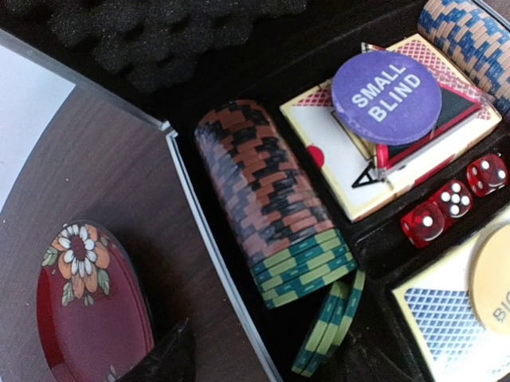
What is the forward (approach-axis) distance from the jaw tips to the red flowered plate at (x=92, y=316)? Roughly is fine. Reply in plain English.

Close to 4 centimetres.

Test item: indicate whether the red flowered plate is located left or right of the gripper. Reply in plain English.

Left, as far as I can tell.

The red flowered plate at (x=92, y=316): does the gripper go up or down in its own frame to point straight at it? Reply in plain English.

Move down.

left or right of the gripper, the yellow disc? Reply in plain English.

Right, no doubt.

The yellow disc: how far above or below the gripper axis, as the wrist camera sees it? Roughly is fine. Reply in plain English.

The yellow disc is 3 centimetres up.

